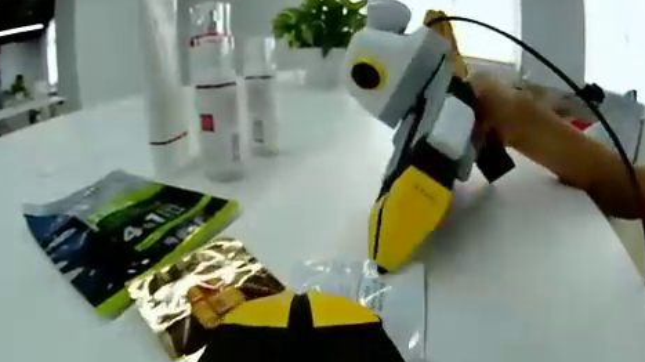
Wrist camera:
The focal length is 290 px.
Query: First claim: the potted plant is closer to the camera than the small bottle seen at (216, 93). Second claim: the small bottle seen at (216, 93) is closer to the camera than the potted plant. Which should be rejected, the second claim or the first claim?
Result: the first claim
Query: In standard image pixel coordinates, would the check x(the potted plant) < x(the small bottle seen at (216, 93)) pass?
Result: no
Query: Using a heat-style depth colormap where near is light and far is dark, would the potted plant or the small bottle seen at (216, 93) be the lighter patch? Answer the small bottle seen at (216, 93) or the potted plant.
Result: the small bottle
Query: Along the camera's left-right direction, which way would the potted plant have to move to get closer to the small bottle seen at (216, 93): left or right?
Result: left
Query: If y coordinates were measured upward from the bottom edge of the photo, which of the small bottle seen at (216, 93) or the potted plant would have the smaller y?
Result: the small bottle
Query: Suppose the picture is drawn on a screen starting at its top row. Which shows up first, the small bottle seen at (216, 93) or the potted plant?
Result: the potted plant
